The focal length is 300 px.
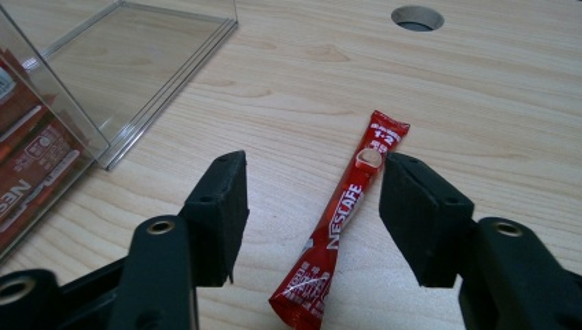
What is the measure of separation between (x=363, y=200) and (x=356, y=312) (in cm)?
6.1

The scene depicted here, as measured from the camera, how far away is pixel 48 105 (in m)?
0.145

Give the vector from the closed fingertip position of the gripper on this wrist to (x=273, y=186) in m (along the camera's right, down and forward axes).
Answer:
(-0.019, 0.006, 0.068)

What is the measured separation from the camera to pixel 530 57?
0.811 ft

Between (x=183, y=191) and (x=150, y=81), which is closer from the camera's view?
(x=183, y=191)

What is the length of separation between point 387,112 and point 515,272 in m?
0.171

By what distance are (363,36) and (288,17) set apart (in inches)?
3.06

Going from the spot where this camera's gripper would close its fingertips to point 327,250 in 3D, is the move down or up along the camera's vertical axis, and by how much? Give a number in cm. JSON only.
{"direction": "down", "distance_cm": 3.5}

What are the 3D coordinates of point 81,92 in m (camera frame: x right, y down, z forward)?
(-0.166, -0.057, 0.235)

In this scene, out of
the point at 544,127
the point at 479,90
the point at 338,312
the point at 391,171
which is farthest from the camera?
the point at 479,90

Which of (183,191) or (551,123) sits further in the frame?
(551,123)

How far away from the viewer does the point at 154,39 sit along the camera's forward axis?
0.913 feet

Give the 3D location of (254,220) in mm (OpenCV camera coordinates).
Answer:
(-20, 31, 167)

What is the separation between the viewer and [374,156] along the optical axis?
185 mm

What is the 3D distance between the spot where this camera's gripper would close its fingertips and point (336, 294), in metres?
0.065

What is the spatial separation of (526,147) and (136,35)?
334 mm

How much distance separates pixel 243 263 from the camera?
15.3 cm

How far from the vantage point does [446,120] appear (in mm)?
208

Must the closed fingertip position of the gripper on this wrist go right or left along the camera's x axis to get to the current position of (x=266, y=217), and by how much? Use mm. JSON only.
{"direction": "left", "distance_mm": 22}

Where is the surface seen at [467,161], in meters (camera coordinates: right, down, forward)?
(0.111, -0.002, 0.187)

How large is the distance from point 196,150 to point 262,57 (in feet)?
0.360

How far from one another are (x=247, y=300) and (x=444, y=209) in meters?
0.106

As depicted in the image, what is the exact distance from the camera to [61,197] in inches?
7.08

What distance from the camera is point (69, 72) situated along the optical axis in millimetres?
252

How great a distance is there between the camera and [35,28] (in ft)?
0.978

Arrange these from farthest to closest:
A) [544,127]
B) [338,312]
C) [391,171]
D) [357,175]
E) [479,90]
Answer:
[479,90], [544,127], [357,175], [338,312], [391,171]
